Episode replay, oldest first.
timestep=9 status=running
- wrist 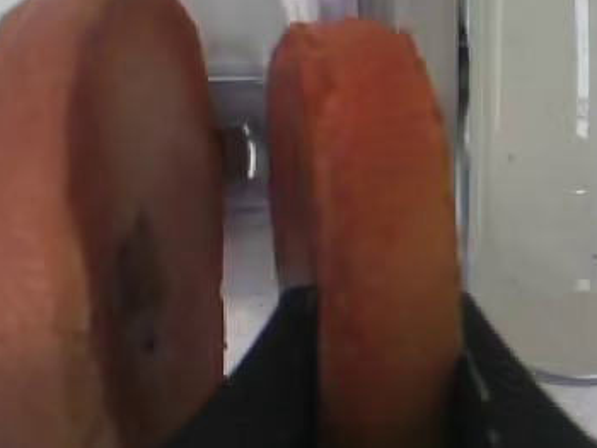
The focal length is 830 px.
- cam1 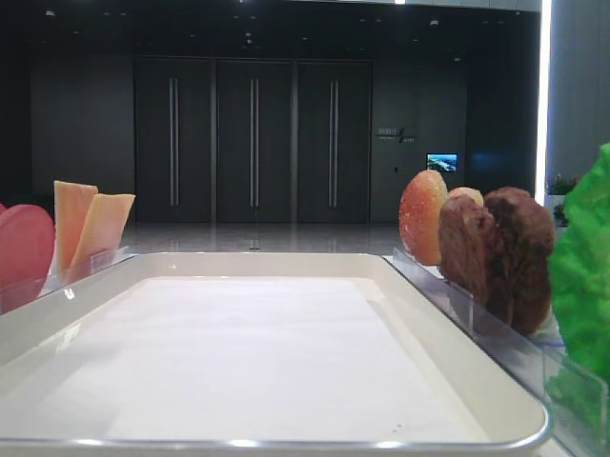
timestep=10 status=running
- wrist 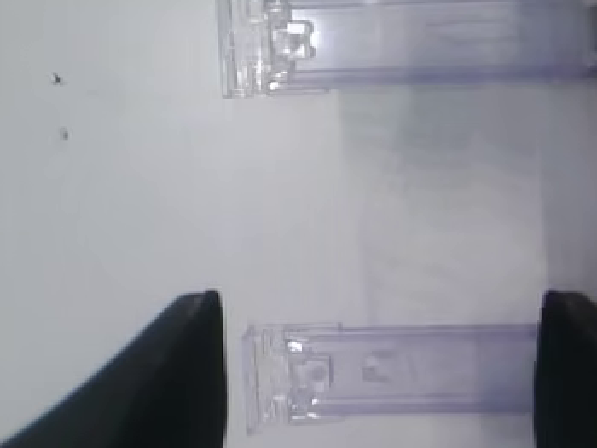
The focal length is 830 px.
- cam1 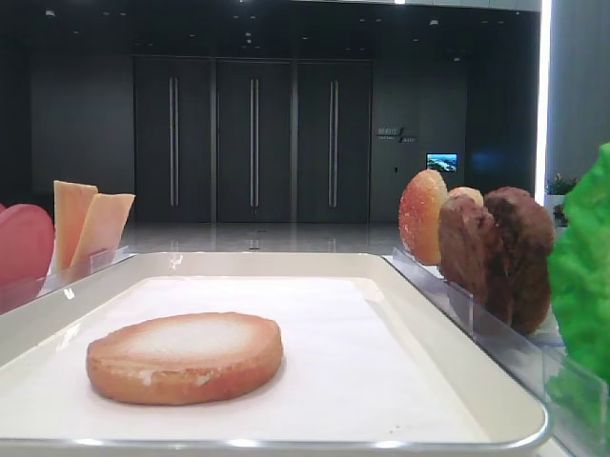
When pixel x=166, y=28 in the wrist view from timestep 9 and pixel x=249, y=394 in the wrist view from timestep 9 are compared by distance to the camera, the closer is pixel x=249, y=394 in the wrist view from timestep 9.
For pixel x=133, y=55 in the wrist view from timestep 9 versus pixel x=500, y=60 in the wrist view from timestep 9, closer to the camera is pixel x=133, y=55 in the wrist view from timestep 9.
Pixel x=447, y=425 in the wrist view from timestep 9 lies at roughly 93 millimetres from the camera.
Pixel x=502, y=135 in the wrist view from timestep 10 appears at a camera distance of 295 millimetres.
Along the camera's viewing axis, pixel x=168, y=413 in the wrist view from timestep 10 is 97 millimetres out.
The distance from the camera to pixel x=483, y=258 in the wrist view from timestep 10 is 309 millimetres.
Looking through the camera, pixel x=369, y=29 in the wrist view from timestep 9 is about 102 millimetres away.
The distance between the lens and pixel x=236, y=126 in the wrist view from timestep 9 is 193 millimetres.
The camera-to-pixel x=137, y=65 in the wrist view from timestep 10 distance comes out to 306 millimetres.
